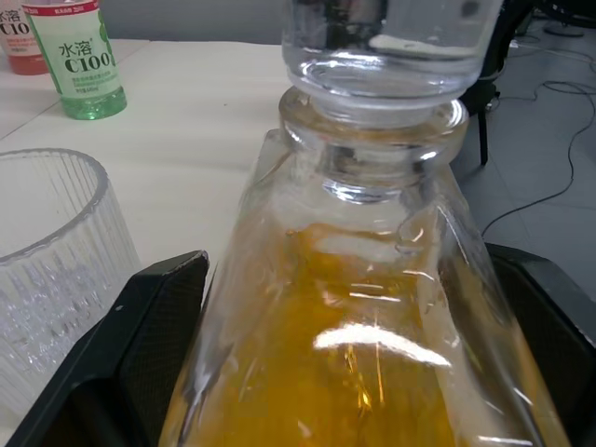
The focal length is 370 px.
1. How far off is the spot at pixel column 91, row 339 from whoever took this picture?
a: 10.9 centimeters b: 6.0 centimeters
b
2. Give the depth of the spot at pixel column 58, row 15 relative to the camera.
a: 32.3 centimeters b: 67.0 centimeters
a
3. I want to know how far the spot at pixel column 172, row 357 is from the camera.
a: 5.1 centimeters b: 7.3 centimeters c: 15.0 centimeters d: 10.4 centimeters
b
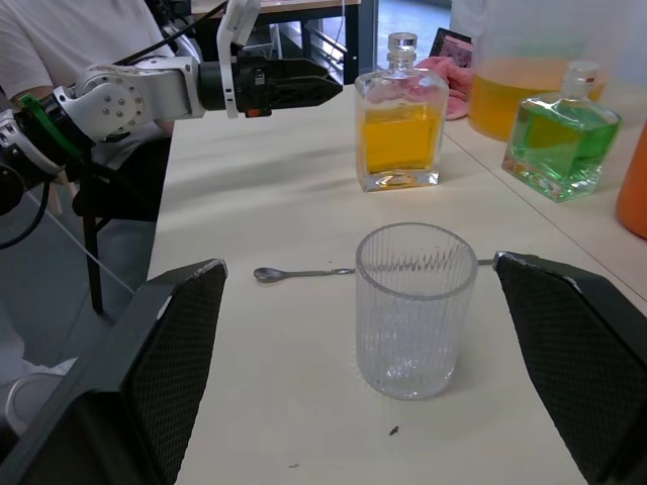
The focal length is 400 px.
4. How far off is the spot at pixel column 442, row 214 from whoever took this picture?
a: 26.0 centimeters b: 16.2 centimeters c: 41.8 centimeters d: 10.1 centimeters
c
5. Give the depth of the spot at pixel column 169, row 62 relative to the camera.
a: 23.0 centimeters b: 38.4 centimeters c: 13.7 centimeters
b
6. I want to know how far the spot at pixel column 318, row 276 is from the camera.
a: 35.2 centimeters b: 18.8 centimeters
a
